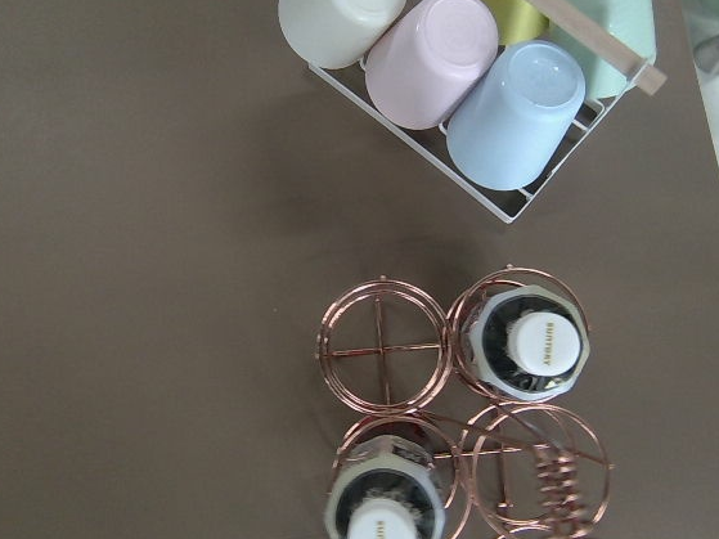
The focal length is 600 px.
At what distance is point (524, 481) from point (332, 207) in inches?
10.58

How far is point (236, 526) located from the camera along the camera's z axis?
46.3 centimetres

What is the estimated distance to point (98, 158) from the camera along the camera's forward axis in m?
0.51

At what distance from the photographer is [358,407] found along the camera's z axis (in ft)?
1.54

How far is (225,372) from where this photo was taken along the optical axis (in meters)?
0.48

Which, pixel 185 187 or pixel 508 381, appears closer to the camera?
pixel 508 381

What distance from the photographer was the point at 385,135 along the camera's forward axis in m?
0.51

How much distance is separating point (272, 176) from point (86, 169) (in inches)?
6.06

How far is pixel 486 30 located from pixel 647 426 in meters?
0.33

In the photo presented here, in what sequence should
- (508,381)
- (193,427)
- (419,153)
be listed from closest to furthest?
(508,381), (193,427), (419,153)

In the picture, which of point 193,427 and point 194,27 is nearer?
point 193,427

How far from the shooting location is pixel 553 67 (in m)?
0.35

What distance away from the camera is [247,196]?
1.645 ft

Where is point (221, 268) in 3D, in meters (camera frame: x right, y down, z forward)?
(-0.112, -0.001, 0.493)

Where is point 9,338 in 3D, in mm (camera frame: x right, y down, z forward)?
(-280, 56, 484)

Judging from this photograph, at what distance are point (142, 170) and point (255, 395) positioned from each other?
0.687ft

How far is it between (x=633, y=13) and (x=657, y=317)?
0.24 m

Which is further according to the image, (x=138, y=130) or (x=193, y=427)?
(x=138, y=130)

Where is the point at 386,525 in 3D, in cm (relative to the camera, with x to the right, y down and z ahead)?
(1.4, 13.4, 31.0)

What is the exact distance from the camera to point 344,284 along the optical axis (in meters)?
0.49

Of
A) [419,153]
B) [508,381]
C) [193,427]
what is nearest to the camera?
[508,381]

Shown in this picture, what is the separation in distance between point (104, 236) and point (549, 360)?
36.5 cm

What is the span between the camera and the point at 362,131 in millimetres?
509
